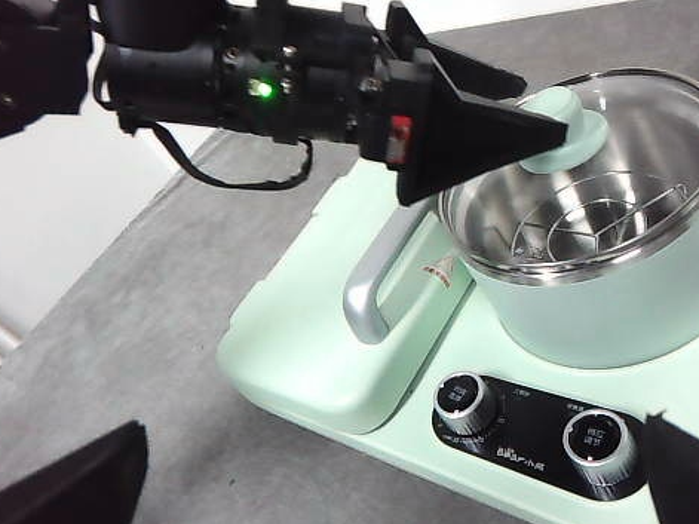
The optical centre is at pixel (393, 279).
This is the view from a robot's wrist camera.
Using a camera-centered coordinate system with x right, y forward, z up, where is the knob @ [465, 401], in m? (0.042, 0.389, -0.071)
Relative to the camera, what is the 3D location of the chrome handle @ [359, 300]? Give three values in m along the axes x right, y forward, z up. (-0.021, 0.420, -0.013)
